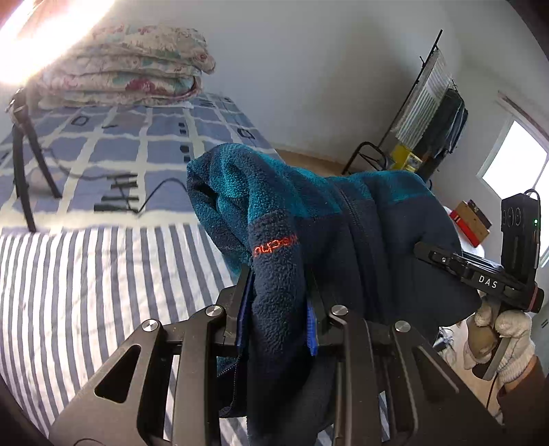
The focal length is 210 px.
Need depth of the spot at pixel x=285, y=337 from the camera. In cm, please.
8
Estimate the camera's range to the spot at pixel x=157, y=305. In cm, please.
20
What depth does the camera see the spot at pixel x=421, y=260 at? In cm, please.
16
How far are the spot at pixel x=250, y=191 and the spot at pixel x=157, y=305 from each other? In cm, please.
20
